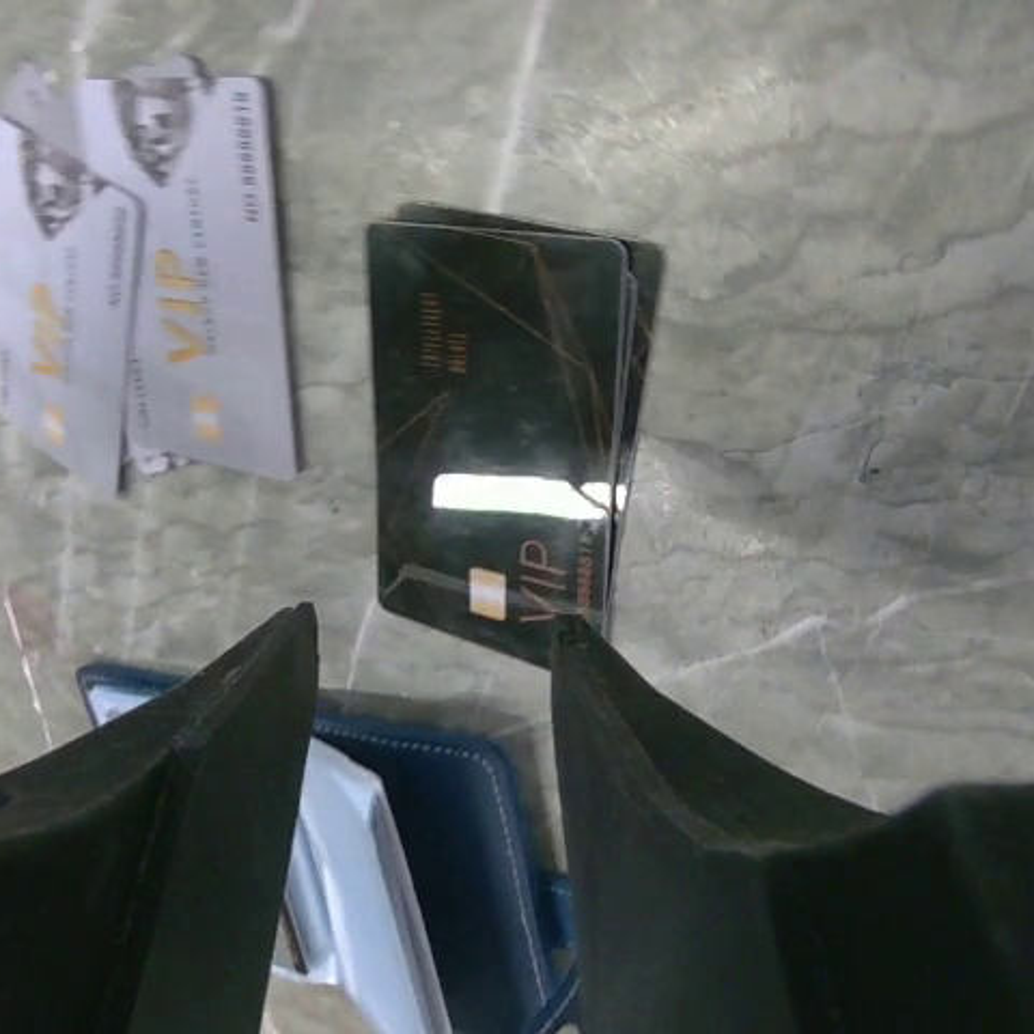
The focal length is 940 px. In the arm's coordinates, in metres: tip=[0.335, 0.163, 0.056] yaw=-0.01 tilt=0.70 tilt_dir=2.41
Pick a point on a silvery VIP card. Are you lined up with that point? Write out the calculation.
Silvery VIP card: pixel (171, 123)
Going straight down, the gripper lands at: (560, 526)
Error right in the image ≈ -0.094 m
Error up in the image ≈ 0.072 m
Image right, in the arm's axes = (cos(yaw), sin(yaw)) = (cos(-0.01), sin(-0.01)) = (1.000, -0.010)
Image up, in the arm's axes = (-sin(yaw), cos(yaw)) = (0.010, 1.000)
Move = error right × image right + error up × image up = -0.094 × (1.000, -0.010) + 0.072 × (0.010, 1.000) = (-0.093, 0.073) m
New position = tip + move = (0.335, 0.163) + (-0.093, 0.073) = (0.242, 0.236) m
Distance to move = √((-0.093)² + 0.073²) = 0.118 m
Lined up (within 0.02 m)? 0.118 ≥ 0.02, so no
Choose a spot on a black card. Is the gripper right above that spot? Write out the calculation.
Black card: pixel (496, 302)
Going straight down, the gripper lands at: (560, 526)
Error right in the image ≈ -0.014 m
Error up in the image ≈ 0.043 m
Image right, in the arm's axes = (cos(yaw), sin(yaw)) = (cos(-0.01), sin(-0.01)) = (1.000, -0.010)
Image up, in the arm's axes = (-sin(yaw), cos(yaw)) = (0.010, 1.000)
Move = error right × image right + error up × image up = -0.014 × (1.000, -0.010) + 0.043 × (0.010, 1.000) = (-0.014, 0.043) m
New position = tip + move = (0.335, 0.163) + (-0.014, 0.043) = (0.321, 0.206) m
Distance to move = √((-0.014)² + 0.043²) = 0.045 m
Lined up (within 0.02 m)? 0.045 ≥ 0.02, so no
